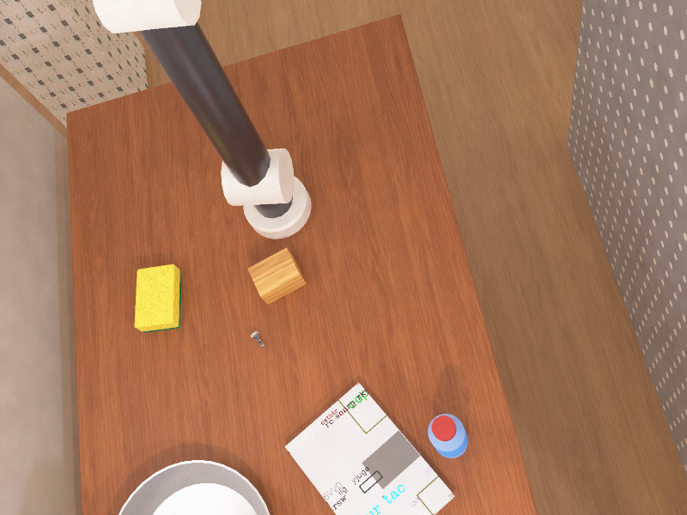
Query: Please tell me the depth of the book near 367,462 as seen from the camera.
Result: 104 cm.
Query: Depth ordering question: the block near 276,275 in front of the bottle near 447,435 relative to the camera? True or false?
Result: False.
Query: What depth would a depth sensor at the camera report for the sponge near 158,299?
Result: 119 cm.
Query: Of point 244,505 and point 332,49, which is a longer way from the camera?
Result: Point 332,49.
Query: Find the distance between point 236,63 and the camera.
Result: 137 cm.
